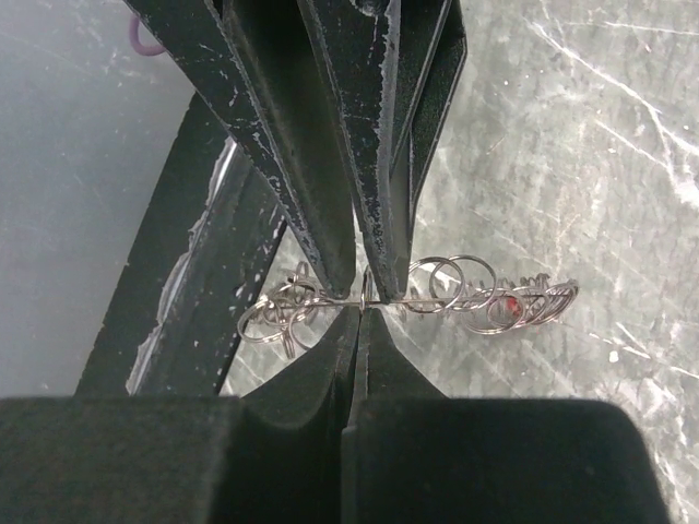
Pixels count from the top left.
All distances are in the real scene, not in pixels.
d(the spot at (694, 35), the spot at (560, 163)) - 12.6 centimetres.
further back: the spot at (518, 122) or the spot at (411, 57) - The spot at (518, 122).
lens-to-spot at (573, 189) distance - 32.4 centimetres.
the spot at (560, 163) camera range - 32.8 centimetres.
the spot at (517, 324) observed depth - 32.4 centimetres.
spatial distance the spot at (411, 57) to the spot at (518, 122) - 25.4 centimetres.
